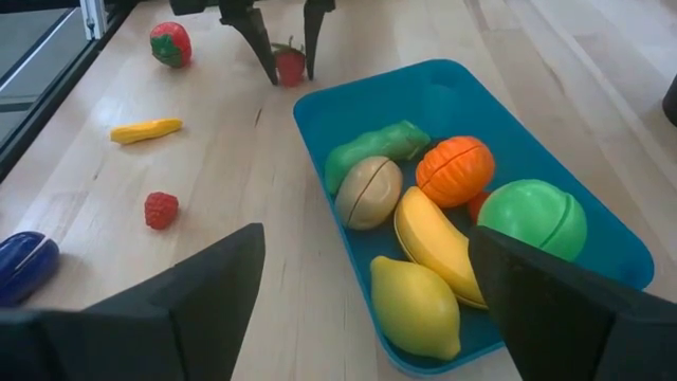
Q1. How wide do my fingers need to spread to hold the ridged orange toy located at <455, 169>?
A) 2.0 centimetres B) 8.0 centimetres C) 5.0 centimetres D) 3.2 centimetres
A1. C

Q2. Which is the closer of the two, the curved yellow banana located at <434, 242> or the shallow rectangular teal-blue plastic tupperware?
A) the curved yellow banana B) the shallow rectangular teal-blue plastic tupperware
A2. A

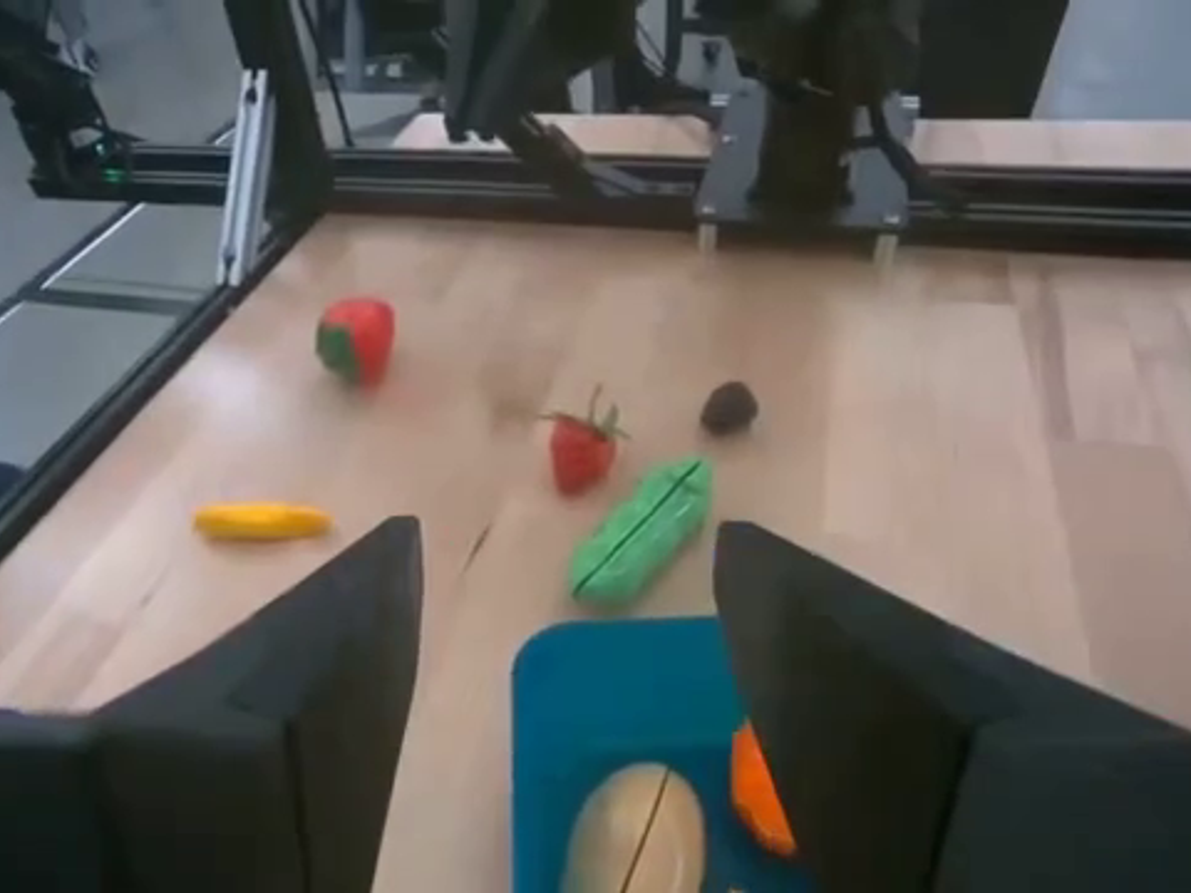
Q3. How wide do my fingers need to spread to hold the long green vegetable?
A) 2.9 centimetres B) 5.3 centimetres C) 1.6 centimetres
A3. A

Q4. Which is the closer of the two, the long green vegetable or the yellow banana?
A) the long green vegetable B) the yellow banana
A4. A

